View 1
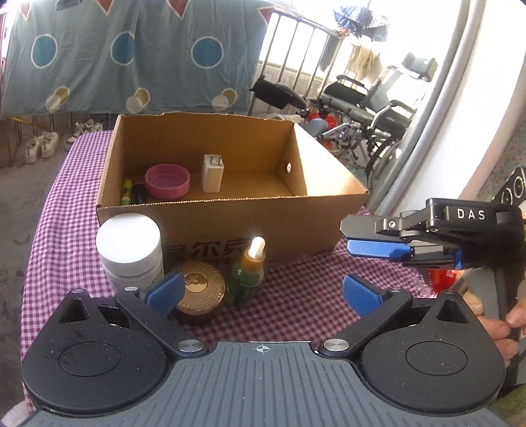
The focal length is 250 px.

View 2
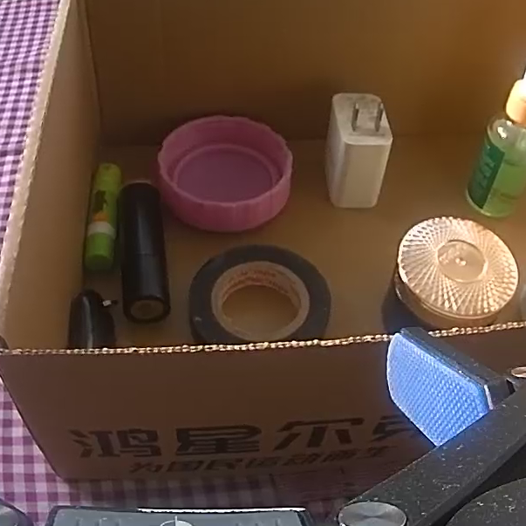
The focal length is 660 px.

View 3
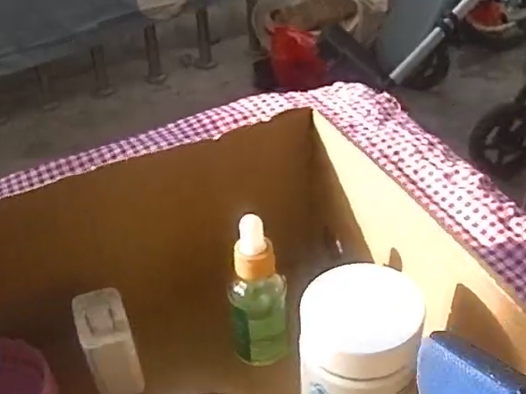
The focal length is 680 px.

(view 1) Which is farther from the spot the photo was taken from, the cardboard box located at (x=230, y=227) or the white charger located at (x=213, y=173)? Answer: the white charger
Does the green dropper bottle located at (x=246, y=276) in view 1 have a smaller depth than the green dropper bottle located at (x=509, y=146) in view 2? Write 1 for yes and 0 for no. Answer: 1
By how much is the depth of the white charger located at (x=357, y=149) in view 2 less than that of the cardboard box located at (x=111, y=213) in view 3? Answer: 5.9 cm
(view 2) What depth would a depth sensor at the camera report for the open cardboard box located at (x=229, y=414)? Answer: about 18.8 cm
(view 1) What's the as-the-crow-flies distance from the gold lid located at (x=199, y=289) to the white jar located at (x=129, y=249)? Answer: about 8.1 cm
